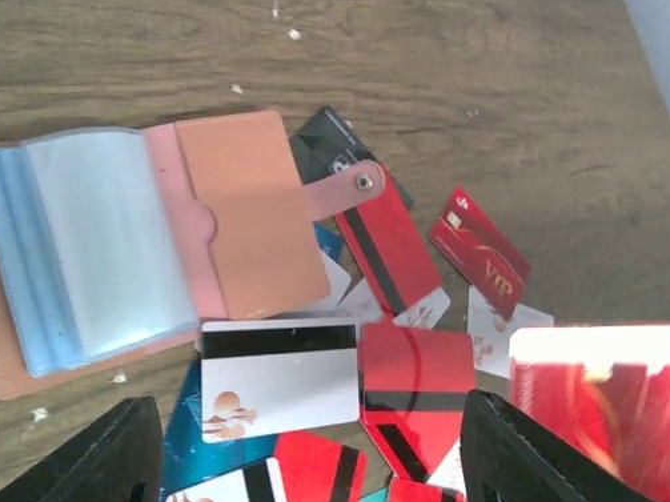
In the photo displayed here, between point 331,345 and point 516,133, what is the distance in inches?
10.05

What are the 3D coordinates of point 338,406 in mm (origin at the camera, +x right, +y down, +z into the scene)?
(2, 81, 275)

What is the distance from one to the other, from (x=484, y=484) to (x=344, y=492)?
0.199 meters

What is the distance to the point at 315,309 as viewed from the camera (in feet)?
0.928

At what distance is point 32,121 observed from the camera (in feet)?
0.739

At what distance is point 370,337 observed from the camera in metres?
0.297

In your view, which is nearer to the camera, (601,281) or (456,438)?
(456,438)

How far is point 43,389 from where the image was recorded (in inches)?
8.04

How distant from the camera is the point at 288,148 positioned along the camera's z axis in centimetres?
28.2

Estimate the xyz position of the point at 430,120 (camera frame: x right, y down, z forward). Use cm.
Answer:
(6.8, -9.3, 37.4)

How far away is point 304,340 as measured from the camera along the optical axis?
0.271m

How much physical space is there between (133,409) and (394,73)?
328 mm

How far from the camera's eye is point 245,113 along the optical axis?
27.2 cm

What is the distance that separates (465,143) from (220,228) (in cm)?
21.1

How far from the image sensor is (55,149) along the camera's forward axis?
21.0cm

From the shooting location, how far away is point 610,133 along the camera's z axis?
51.5 centimetres

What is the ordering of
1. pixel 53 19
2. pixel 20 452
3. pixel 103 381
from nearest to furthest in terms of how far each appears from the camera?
pixel 20 452 → pixel 103 381 → pixel 53 19

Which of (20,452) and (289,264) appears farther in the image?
(289,264)

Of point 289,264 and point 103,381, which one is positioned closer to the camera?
point 103,381

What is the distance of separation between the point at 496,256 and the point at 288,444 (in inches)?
7.98

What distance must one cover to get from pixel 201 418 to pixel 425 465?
0.441ft

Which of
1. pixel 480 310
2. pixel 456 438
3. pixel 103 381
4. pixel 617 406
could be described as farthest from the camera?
pixel 480 310

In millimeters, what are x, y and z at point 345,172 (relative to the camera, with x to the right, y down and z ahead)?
(6, -44, 294)
